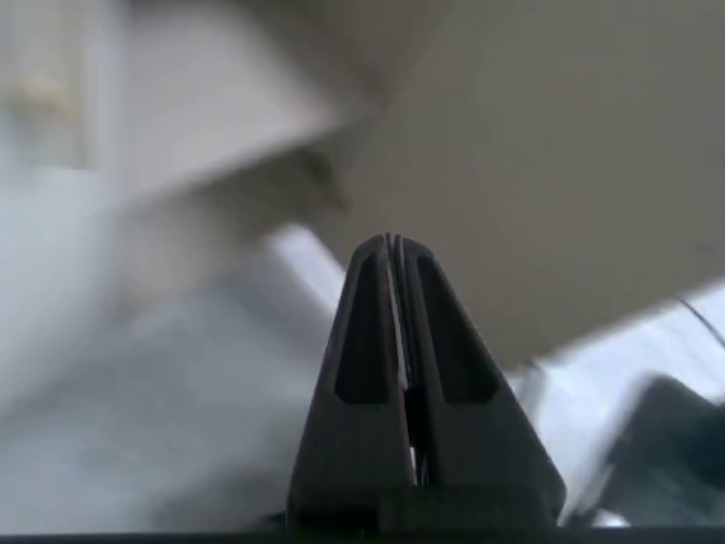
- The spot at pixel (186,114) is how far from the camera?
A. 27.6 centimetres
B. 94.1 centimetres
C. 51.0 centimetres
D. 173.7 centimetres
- C. 51.0 centimetres
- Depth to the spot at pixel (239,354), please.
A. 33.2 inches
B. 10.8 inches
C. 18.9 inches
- A. 33.2 inches
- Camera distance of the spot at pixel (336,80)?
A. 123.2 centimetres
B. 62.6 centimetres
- B. 62.6 centimetres
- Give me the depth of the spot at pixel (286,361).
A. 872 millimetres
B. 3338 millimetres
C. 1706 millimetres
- A. 872 millimetres
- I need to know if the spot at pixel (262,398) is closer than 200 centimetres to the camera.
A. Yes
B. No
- A. Yes
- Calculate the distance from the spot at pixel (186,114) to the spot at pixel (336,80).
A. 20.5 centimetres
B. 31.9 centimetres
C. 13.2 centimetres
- A. 20.5 centimetres
